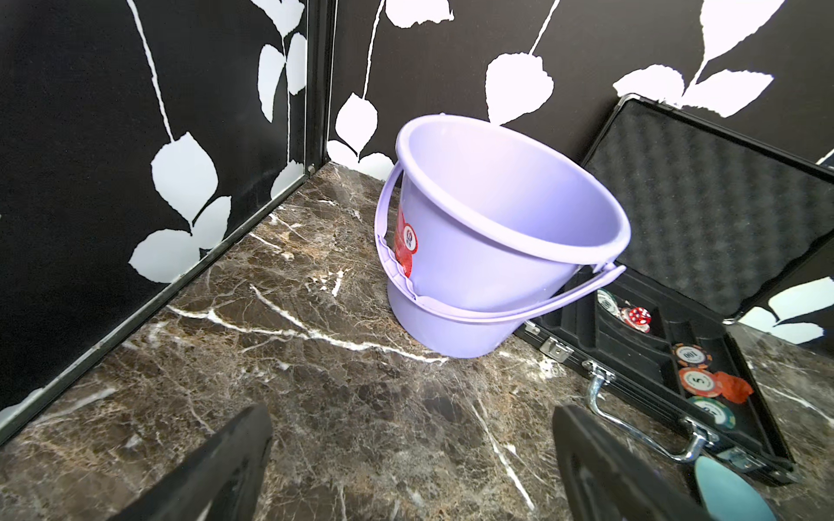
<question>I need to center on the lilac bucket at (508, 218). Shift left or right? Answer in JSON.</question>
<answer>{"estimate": "right"}</answer>
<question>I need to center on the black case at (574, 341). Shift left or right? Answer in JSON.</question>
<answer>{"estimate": "right"}</answer>
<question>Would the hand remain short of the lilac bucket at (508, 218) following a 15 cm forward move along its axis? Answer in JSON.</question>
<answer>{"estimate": true}</answer>
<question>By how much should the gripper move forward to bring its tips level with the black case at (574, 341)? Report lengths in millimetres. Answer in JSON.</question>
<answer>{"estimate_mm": 191}</answer>
